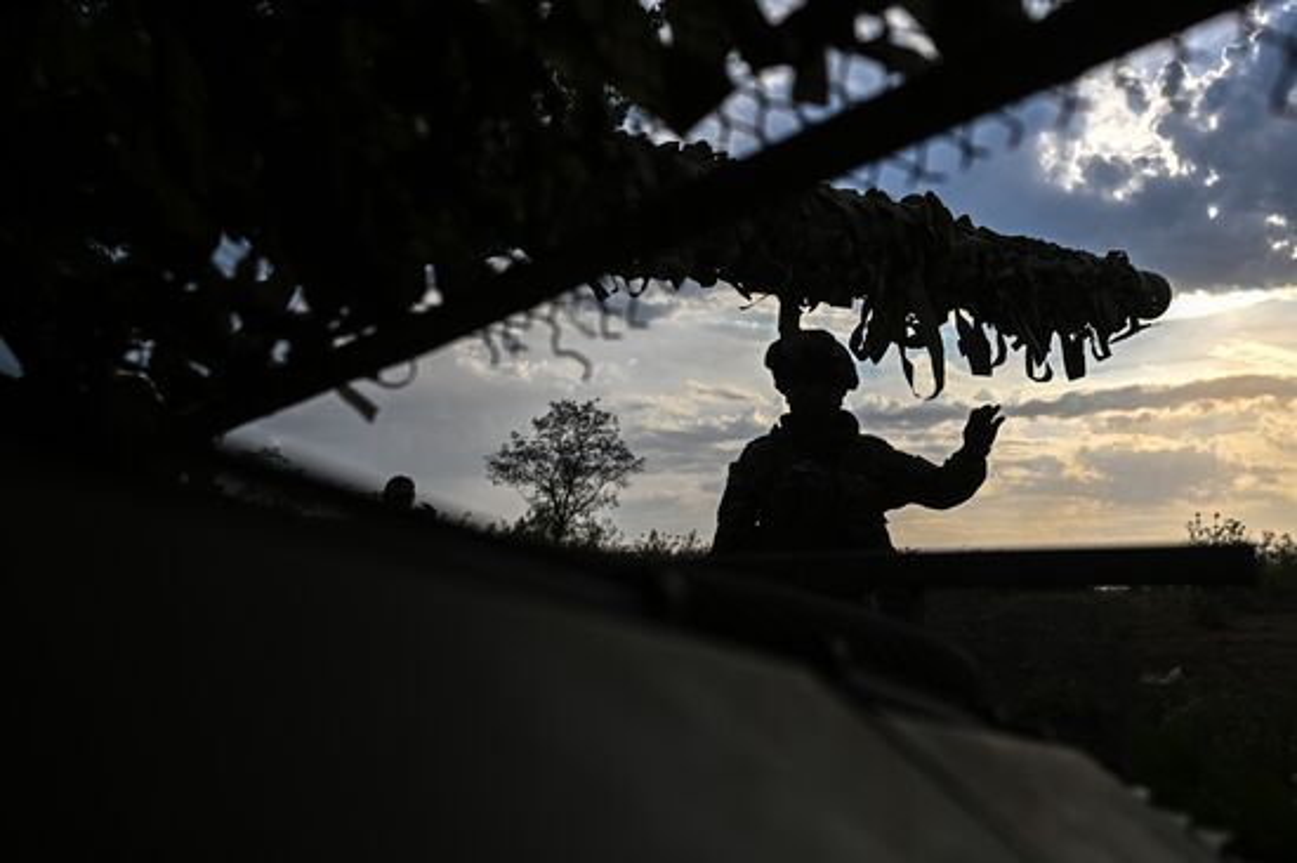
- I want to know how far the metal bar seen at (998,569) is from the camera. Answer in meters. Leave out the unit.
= 3.695
